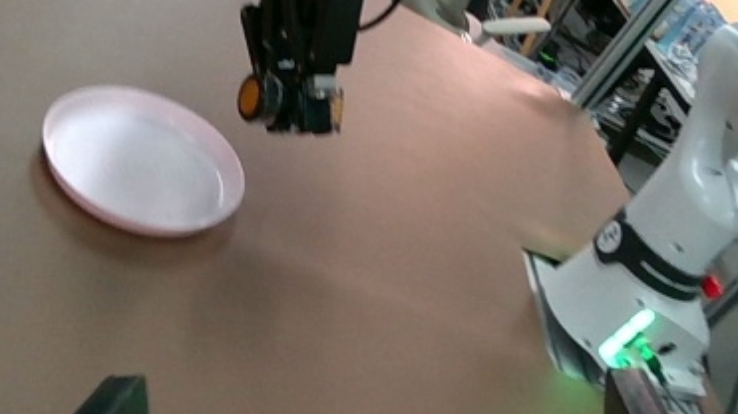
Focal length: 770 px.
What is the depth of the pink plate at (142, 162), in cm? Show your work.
Physical span ≈ 18.7 cm
Opposite edges: (47, 116), (235, 210)
Span in pixels = √((235 - 47)² + (210 - 116)²) = 210 px
Depth = focal length × physical span / span in pixels = 770 × 18.7 / 210 = 68.6 cm
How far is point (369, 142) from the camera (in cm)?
100.1
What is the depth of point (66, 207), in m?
0.638
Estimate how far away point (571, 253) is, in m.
1.067
